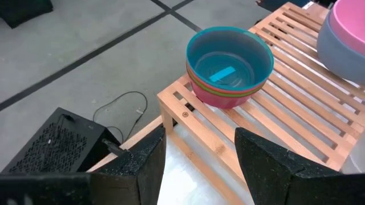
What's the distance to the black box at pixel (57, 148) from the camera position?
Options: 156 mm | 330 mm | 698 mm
698 mm
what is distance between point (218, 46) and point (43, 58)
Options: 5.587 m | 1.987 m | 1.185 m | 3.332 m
1.987 m
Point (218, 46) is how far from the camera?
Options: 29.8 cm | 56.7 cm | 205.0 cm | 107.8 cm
29.8 cm
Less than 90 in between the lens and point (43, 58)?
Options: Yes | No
Yes
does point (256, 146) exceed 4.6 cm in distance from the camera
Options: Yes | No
Yes
